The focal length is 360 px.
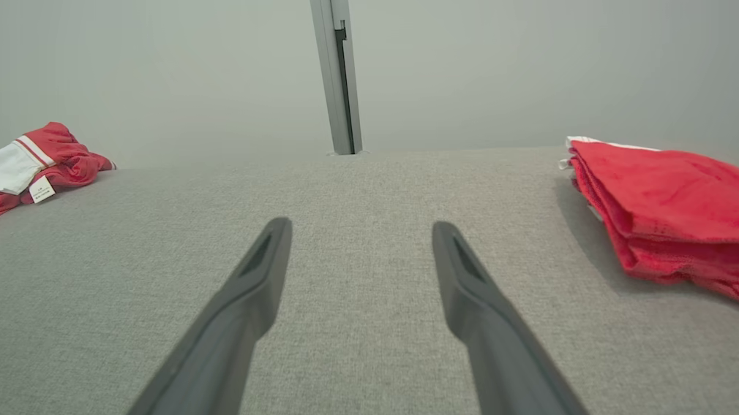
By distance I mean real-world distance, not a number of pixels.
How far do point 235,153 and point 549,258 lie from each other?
2.376 ft

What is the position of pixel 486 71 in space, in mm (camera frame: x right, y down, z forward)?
(216, -251, 664)

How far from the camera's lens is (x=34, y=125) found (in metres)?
0.834

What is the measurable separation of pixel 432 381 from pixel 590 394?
0.265 ft

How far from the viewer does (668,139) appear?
677 mm

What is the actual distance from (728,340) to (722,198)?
98 mm

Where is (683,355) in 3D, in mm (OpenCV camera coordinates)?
(174, 82, 193)

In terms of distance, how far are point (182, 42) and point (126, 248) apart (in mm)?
541

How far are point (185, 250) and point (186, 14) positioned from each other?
0.570 m

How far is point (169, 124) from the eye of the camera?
0.796 meters

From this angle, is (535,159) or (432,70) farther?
(432,70)

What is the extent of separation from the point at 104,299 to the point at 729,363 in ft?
1.343

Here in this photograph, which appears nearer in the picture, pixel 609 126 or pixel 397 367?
pixel 397 367

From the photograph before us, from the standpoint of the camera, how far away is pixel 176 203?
0.393m

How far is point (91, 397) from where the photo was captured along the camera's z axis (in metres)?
0.207

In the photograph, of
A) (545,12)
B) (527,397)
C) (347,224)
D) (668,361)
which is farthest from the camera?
(545,12)

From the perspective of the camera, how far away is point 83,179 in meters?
0.484

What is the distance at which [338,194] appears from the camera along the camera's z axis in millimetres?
372

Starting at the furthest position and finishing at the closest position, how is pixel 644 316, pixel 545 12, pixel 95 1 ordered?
pixel 95 1 > pixel 545 12 > pixel 644 316

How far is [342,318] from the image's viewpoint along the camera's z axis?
23.4 centimetres

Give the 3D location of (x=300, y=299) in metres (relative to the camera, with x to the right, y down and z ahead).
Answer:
(-0.049, 0.065, 0.250)

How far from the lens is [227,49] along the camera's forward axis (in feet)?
2.277

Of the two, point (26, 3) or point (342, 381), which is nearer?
point (342, 381)
